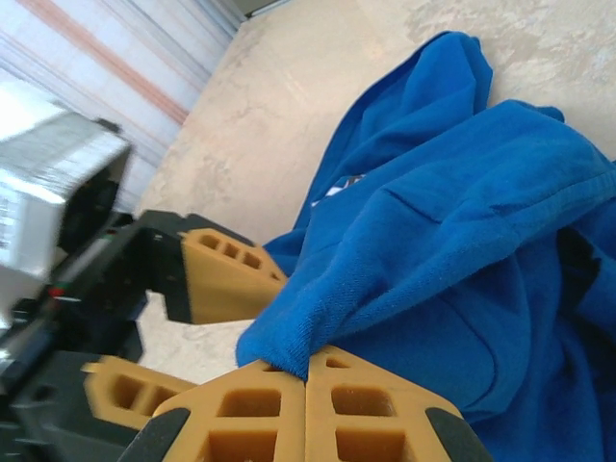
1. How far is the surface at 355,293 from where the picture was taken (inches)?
3.7
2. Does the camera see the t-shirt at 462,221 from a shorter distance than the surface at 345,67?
yes
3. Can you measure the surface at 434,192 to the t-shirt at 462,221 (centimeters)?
2.2
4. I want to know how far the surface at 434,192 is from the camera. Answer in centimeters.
14.5
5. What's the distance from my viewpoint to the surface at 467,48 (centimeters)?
30.8
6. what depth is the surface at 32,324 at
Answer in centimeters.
13.6
